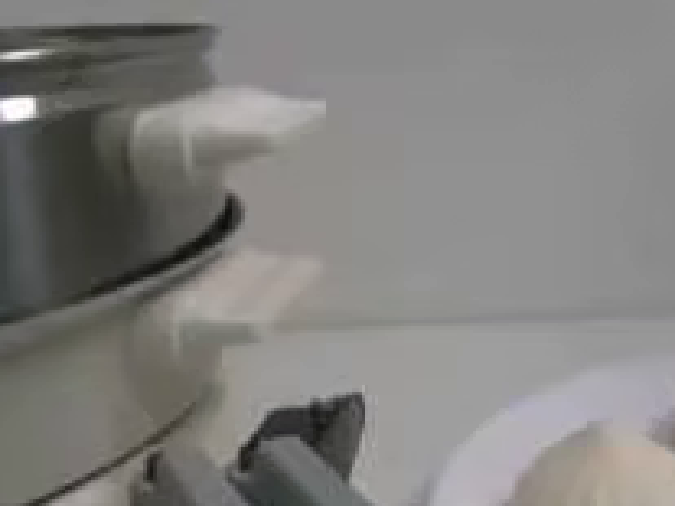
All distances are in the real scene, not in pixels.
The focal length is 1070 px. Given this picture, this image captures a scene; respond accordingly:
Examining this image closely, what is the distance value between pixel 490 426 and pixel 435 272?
0.209 meters

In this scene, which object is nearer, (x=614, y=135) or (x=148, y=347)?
(x=148, y=347)

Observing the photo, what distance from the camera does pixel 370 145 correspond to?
2.370 feet

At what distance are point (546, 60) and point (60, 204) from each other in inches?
17.09

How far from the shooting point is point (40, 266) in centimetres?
32.5

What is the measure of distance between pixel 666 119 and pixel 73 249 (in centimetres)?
46.7

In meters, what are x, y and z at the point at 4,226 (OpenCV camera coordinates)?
(-0.090, -0.008, 0.316)

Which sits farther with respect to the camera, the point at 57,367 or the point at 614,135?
the point at 614,135

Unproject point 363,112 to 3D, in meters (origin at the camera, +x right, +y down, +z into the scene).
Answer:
(0.019, -0.094, 0.717)

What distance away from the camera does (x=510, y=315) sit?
2.435ft

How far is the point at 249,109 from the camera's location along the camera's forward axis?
371mm

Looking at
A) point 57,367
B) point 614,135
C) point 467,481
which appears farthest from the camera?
point 614,135

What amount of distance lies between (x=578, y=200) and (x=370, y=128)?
14.9cm

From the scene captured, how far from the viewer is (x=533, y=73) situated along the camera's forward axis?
69.1 cm

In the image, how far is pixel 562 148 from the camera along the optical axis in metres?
0.702

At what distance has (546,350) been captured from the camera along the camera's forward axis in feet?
2.275

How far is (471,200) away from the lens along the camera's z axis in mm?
722

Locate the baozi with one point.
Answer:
[601,474]
